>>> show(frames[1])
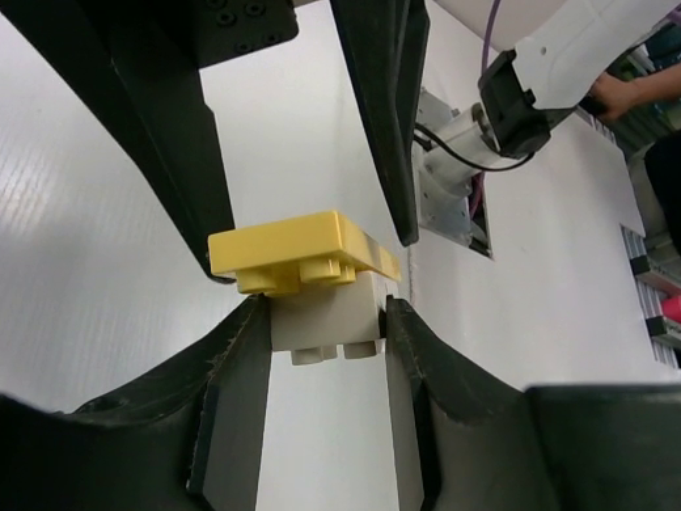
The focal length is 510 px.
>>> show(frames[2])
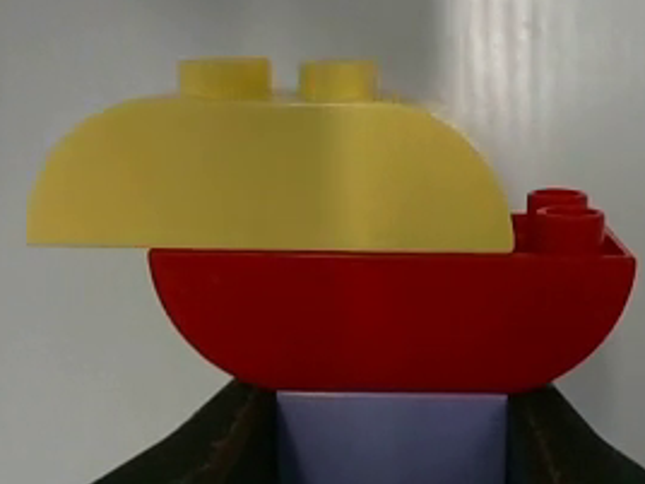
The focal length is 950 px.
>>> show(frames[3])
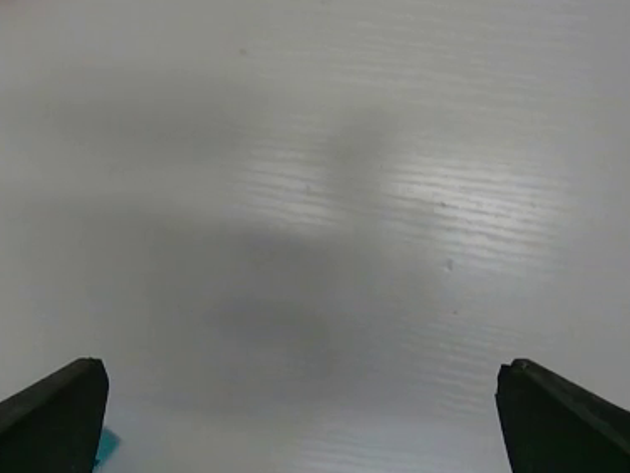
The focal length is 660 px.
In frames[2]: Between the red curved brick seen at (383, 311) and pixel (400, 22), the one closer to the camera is the red curved brick seen at (383, 311).
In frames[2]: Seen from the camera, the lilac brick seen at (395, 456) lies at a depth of 12.7 centimetres.
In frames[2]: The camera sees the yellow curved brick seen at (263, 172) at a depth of 12.1 centimetres.
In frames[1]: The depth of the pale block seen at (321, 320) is 13.8 centimetres.
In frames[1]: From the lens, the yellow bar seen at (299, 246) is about 11.4 centimetres away.
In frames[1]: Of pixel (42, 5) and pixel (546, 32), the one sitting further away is pixel (546, 32).
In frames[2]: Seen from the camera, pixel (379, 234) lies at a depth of 12.0 centimetres.
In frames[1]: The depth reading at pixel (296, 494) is 35.2 centimetres.
